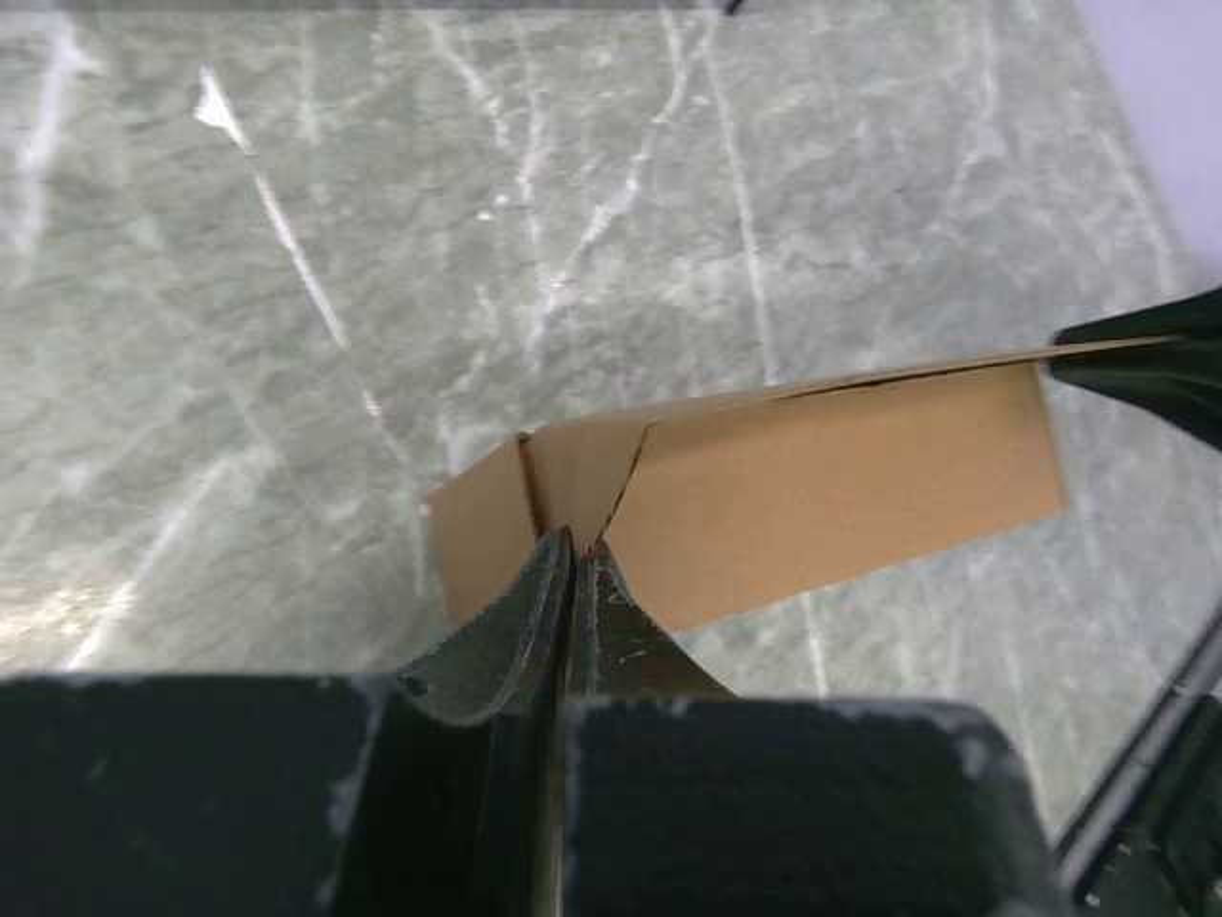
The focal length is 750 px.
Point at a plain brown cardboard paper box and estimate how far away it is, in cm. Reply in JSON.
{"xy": [736, 501], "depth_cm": 18.2}
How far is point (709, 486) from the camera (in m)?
0.18
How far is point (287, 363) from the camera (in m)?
0.23
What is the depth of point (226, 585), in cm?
21.1
